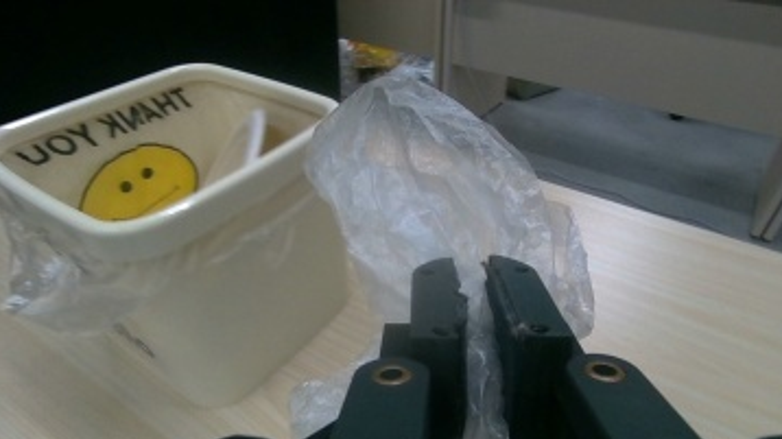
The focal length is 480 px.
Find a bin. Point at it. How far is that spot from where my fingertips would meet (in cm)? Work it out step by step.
Where the fingertips would meet: at (462, 299), depth: about 11.2 cm
Bin: at (241, 239), depth: about 24.4 cm
Ahead = object depth - fingertip depth = 24.4 - 11.2 = 13.2 cm
Right of the fingertips: about -10.3 cm
Down from the fingertips: about -2.1 cm
Distance = sqrt(ahead^2 + right^2 + down^2) = sqrt(13.2^2 + (-10.3)^2 + (-2.1)^2) = 16.9 cm
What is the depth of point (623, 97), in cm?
153.5
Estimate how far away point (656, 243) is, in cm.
43.9
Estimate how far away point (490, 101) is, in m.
2.18
